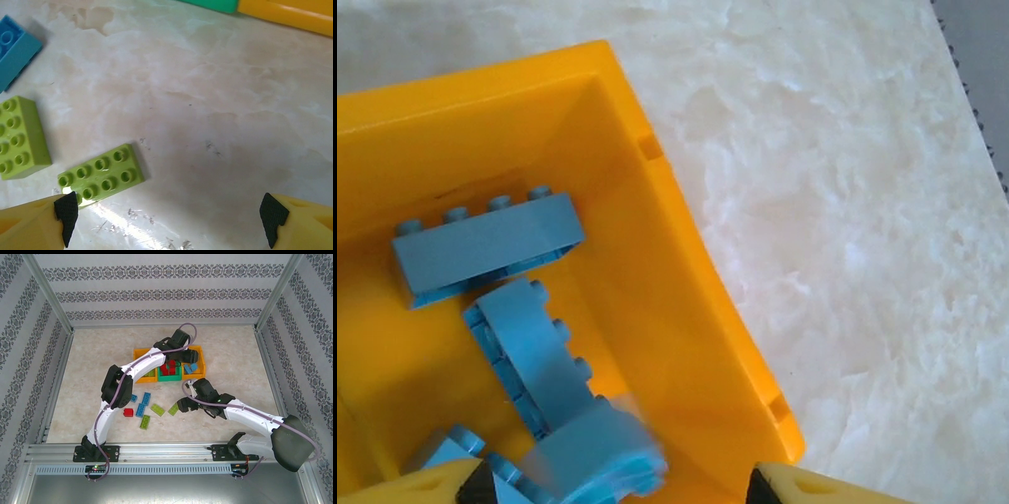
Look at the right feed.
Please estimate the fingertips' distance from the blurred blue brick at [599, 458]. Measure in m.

The blurred blue brick at [599, 458] is 0.058 m away.

